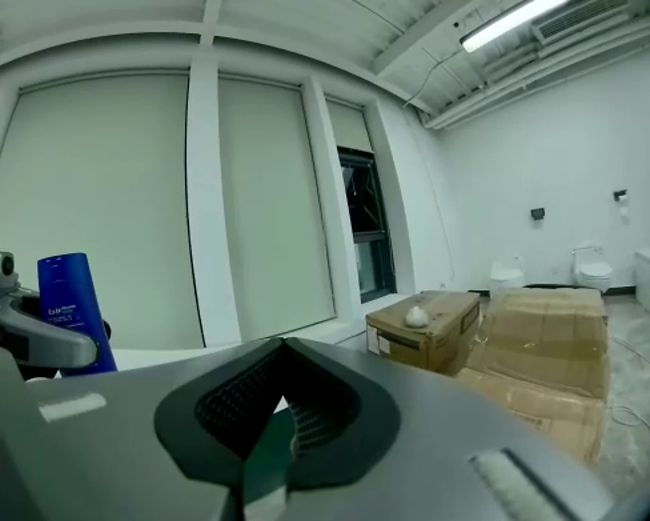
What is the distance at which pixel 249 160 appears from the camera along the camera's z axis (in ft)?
4.069

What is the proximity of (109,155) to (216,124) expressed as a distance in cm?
71.7

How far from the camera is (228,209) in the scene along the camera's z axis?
116.0 cm

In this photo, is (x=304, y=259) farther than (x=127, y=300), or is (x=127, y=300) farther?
(x=304, y=259)

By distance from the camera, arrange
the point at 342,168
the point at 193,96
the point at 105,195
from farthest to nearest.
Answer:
the point at 342,168 > the point at 193,96 > the point at 105,195

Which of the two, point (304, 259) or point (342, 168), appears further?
point (342, 168)

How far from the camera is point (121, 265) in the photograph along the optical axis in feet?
2.591

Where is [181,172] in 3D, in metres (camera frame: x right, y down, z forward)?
(-0.870, -0.541, 0.977)

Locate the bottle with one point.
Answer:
(73, 305)

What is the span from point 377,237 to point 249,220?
1.281 metres

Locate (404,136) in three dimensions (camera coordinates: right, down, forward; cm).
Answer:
(93.4, -135.8, 201.0)

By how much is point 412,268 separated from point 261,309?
4.545 ft

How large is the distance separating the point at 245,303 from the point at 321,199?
0.957 meters

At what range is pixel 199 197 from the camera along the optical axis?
92.6cm

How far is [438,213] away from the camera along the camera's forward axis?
2216mm

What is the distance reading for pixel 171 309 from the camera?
949mm

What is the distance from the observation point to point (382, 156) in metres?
1.911

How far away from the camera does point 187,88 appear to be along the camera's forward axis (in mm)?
940
